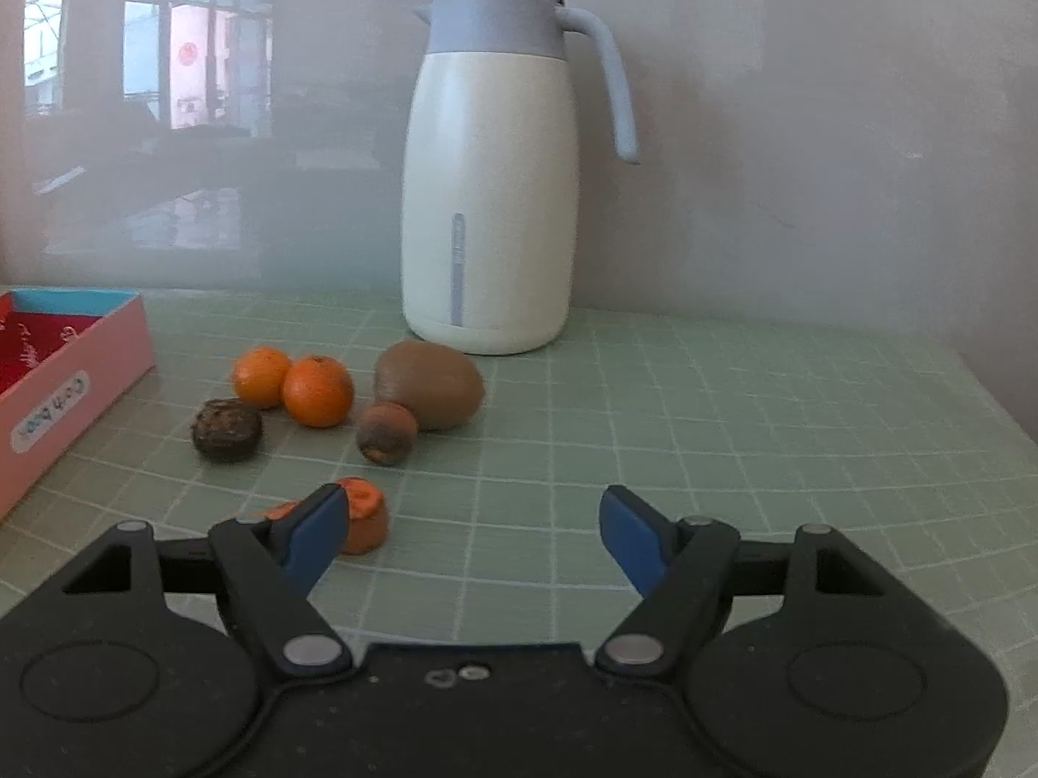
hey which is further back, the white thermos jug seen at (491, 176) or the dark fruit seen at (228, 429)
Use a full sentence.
From the camera's viewpoint, the farther of the white thermos jug seen at (491, 176) and the dark fruit seen at (228, 429) is the white thermos jug.
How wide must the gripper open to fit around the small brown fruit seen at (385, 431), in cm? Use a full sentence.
The physical width of the small brown fruit seen at (385, 431) comes out to 3.1 cm.
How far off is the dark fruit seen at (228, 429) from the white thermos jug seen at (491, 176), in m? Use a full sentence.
The segment joining the white thermos jug seen at (491, 176) and the dark fruit seen at (228, 429) has a length of 0.222 m.
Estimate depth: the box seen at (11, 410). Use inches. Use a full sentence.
Along the camera's viewing axis, the box seen at (11, 410) is 8.4 in out.
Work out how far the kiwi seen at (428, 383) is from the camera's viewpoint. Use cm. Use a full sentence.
The kiwi seen at (428, 383) appears at a camera distance of 29.1 cm.
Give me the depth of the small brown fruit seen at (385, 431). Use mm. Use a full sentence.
The small brown fruit seen at (385, 431) lies at roughly 271 mm from the camera.
